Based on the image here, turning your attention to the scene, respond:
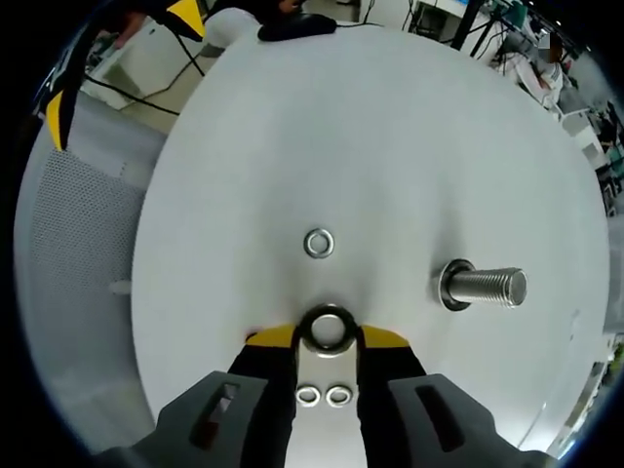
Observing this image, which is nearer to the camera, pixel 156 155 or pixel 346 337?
pixel 346 337

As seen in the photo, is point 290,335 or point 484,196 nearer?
point 290,335

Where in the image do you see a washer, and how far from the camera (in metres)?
(330, 329), 0.122 metres

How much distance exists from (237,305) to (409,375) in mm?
110

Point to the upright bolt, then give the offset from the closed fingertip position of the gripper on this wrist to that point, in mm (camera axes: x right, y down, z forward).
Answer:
[484,287], offset (78, -38, -48)

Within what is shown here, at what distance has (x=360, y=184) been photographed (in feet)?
0.449

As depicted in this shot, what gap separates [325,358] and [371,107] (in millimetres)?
197

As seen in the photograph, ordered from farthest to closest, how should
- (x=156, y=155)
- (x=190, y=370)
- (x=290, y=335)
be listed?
(x=156, y=155) > (x=190, y=370) > (x=290, y=335)

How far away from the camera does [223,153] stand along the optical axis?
0.476 feet

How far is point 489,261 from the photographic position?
125 millimetres

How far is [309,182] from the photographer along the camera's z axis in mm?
138

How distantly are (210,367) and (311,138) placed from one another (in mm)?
189

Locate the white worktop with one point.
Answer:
(390, 147)

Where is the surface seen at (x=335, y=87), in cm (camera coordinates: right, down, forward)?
(1.5, -14.1, 15.5)

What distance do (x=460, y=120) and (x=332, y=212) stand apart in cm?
16.9

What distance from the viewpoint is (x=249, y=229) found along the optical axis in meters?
0.134

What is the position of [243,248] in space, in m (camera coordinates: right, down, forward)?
(-0.051, 0.006, 0.132)

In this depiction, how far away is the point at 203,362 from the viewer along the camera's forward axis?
0.388 ft

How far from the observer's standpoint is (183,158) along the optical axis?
14.7 cm

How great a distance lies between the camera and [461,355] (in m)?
0.114
